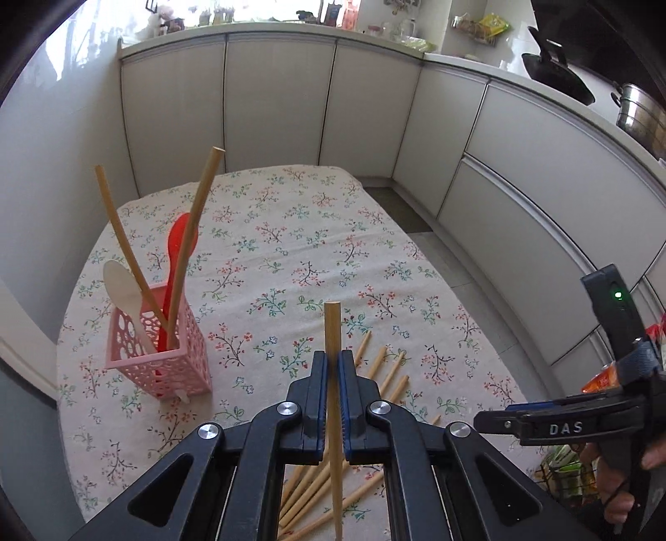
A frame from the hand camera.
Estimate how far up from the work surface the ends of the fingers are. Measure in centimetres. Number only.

14.6

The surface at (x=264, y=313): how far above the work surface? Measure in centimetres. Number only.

0.0

